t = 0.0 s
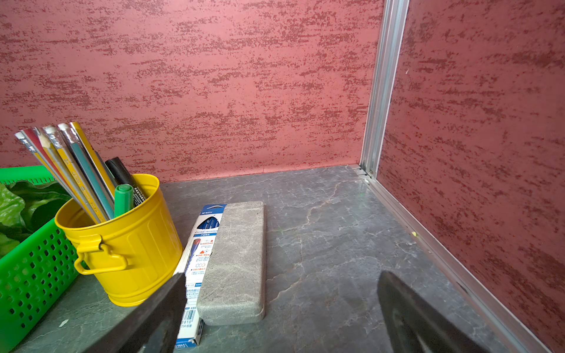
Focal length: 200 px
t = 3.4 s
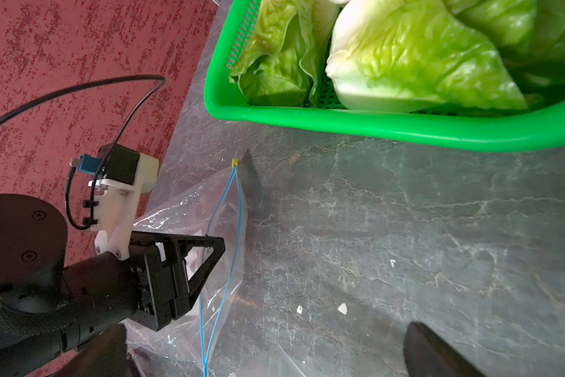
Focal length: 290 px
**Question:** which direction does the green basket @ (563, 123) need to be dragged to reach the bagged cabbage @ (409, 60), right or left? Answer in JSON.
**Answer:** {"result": "left"}

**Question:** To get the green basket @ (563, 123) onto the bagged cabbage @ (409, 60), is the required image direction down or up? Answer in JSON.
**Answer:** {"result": "up"}

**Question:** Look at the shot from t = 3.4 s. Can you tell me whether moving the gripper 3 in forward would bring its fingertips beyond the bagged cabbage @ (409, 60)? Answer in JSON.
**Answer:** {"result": false}

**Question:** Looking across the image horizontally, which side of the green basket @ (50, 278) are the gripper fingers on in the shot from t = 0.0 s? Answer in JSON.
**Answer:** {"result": "right"}

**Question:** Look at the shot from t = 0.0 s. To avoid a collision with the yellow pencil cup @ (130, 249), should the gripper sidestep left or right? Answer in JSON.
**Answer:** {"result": "right"}

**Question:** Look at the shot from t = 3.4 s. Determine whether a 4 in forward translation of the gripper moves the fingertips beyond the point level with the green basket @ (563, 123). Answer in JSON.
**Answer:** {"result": true}

